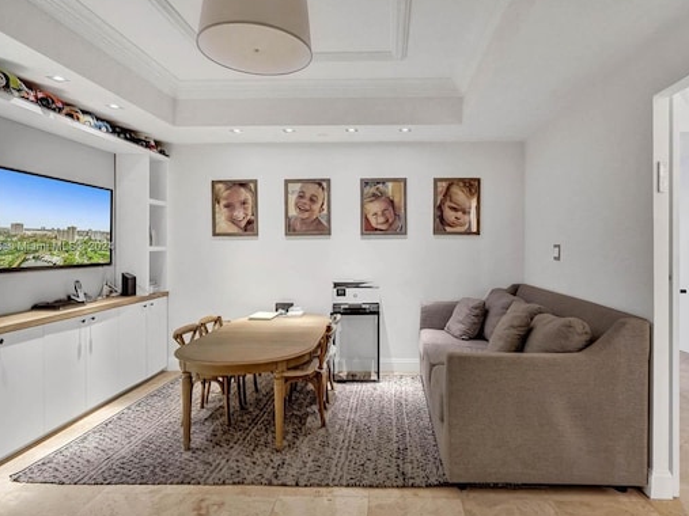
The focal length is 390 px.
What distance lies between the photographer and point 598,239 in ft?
8.07

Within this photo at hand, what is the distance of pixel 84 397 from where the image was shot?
331 centimetres

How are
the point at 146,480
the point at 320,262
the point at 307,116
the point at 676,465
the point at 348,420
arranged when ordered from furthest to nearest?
the point at 320,262 → the point at 307,116 → the point at 348,420 → the point at 146,480 → the point at 676,465

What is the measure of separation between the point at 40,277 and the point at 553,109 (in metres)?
4.44

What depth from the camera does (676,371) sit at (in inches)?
77.0

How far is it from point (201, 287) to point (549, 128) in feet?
12.8

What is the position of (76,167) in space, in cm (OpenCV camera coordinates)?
(-241, -83, 370)

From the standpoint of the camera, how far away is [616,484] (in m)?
2.03

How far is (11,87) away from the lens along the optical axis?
2.61 m

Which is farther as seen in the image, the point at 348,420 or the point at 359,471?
the point at 348,420

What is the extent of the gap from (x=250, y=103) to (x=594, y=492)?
3.90 metres

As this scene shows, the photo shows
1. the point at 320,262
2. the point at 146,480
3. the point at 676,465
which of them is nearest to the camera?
the point at 676,465

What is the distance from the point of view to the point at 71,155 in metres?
3.64

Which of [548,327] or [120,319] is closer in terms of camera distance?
[548,327]

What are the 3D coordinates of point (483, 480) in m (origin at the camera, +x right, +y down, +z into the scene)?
(0.77, 1.22, 2.11)

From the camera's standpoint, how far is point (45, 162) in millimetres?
3389

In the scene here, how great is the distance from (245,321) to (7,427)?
1653mm

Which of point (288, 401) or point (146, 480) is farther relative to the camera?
point (288, 401)

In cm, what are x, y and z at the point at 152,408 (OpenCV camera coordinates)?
(-160, 126, 345)

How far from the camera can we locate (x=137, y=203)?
13.5 ft

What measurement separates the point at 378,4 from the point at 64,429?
3776 millimetres

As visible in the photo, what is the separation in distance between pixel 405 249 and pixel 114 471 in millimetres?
3008

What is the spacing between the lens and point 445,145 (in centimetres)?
410
